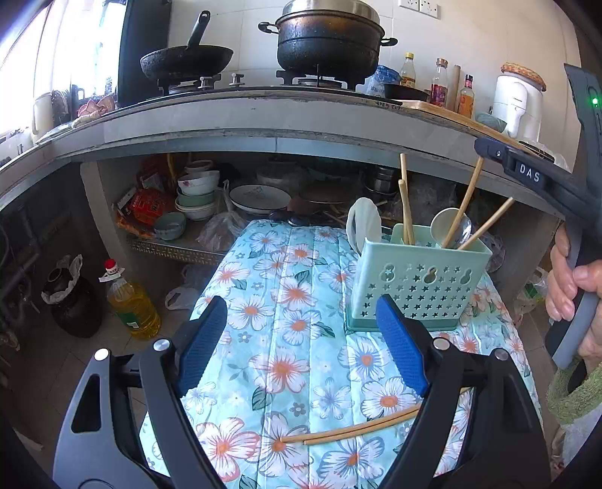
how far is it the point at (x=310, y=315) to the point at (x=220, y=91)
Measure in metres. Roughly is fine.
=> 0.40 metres
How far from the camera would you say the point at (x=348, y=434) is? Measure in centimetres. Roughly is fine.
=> 17 centimetres
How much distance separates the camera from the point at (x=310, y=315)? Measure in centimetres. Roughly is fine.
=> 32 centimetres
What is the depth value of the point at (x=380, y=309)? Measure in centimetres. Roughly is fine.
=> 11 centimetres
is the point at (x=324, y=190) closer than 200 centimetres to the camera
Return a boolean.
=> true
